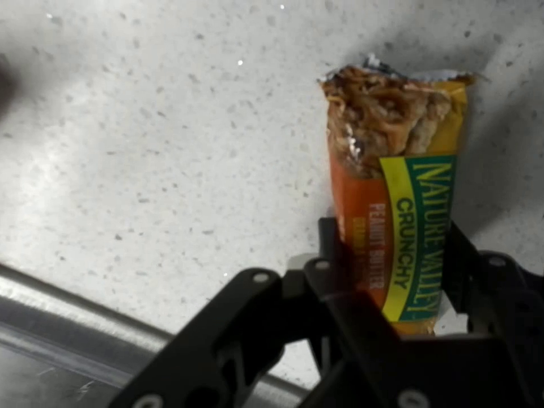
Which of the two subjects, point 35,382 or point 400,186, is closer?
point 400,186

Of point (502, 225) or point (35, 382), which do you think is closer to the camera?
point (502, 225)

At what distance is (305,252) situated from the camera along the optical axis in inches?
7.03

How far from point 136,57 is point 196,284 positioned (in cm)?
9.7

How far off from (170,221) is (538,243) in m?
0.158

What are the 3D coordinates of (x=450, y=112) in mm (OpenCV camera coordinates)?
(55, -28, 123)

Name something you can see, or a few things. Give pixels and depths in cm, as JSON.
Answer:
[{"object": "orange-wrapped bar", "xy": [391, 187], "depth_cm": 13.3}]

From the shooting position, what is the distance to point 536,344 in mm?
77

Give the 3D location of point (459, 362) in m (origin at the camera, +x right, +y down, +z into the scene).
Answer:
(0.039, 0.033, 0.083)

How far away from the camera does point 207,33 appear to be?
142 mm

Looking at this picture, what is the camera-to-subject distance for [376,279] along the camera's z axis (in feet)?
0.477

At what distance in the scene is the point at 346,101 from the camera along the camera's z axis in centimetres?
12.6

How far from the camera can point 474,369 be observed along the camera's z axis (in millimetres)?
81

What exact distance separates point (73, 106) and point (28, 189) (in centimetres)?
4.1

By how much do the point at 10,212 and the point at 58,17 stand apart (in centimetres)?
8.1

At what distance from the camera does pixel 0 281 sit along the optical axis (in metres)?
0.193

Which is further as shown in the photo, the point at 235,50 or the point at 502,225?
the point at 502,225

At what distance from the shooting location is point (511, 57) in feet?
0.455
